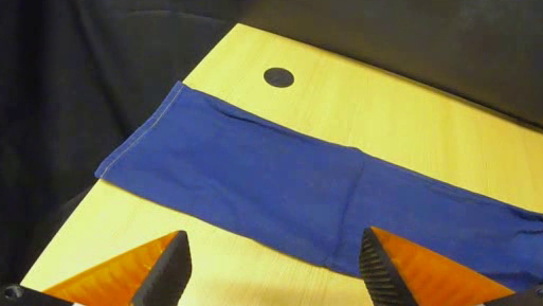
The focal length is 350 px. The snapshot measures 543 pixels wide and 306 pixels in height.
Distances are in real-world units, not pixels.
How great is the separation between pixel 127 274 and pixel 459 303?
112 millimetres

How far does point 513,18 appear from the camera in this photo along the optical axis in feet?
1.40

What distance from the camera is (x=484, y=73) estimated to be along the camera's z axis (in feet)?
1.81

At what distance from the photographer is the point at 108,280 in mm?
103

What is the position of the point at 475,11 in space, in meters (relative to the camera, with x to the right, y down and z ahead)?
(0.348, -0.257, 0.447)

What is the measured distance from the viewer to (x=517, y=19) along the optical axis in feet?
1.40

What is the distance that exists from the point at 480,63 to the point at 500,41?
6.6 cm

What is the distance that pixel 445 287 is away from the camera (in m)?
0.10

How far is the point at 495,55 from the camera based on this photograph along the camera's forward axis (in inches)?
19.92

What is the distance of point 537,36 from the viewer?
1.425 feet

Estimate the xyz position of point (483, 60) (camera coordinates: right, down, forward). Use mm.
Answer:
(402, -182, 528)

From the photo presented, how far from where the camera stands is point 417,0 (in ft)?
1.56

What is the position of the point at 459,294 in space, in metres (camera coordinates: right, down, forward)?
(0.061, 0.057, 0.092)

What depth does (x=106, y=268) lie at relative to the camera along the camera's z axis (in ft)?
0.36
